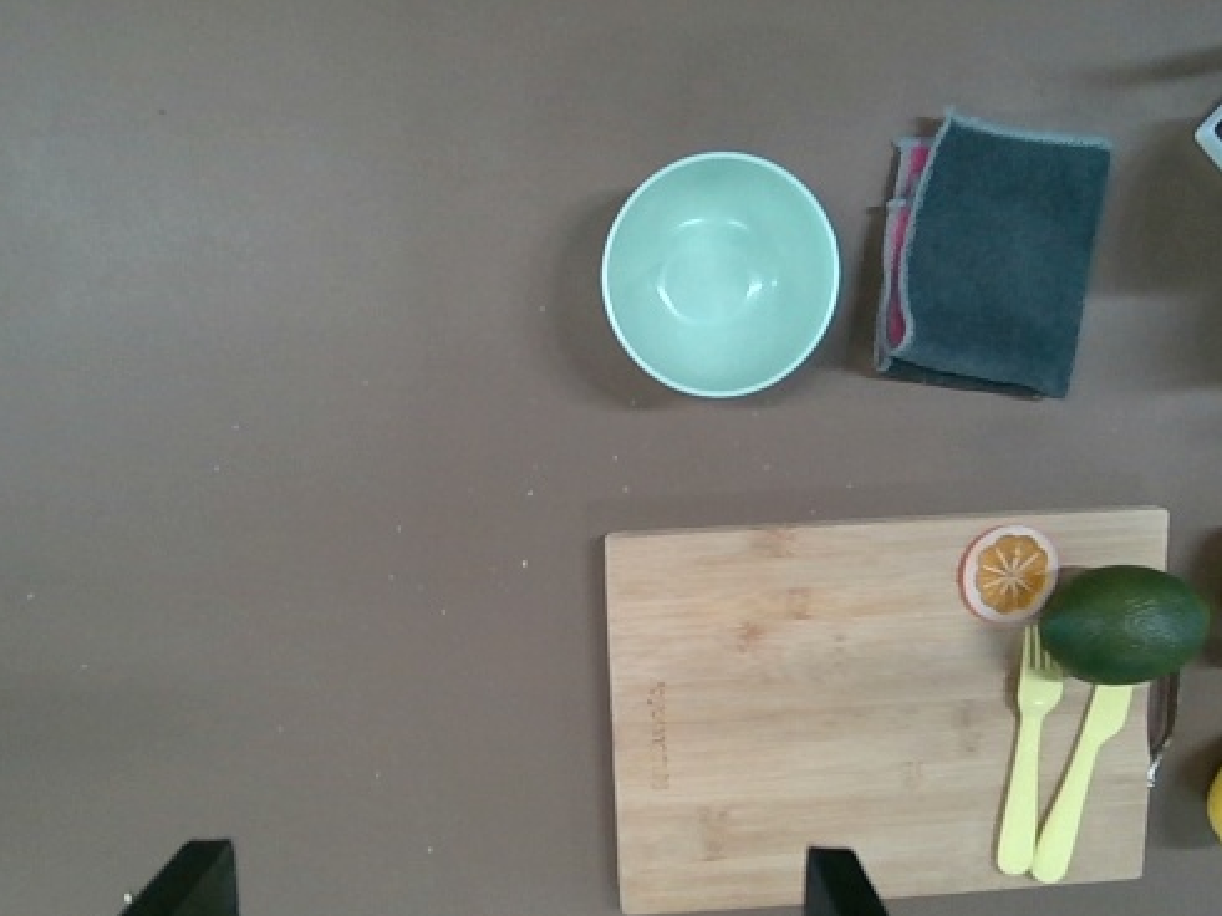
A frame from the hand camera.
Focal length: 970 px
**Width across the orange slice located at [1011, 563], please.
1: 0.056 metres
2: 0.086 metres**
1

